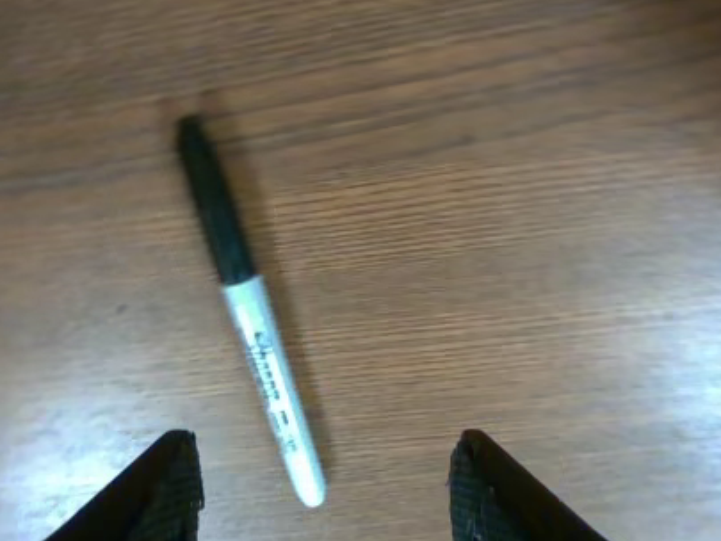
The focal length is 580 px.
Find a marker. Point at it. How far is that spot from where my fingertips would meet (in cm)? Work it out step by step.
Where the fingertips would meet: pixel (326, 459), depth ≈ 9.5 cm
Marker: pixel (246, 296), depth ≈ 17.7 cm
Forward = object depth − fingertip depth = 17.7 − 9.5 = 8.2 cm
Right of the fingertips ≈ -2.5 cm
Down from the fingertips ≈ -2.1 cm
Distance = √(forward² + right² + down²) = √(8.2² + (-2.5)² + (-2.1)²) = 8.8 cm
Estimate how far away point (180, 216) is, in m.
0.18
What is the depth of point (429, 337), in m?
0.19
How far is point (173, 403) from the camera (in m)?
0.20
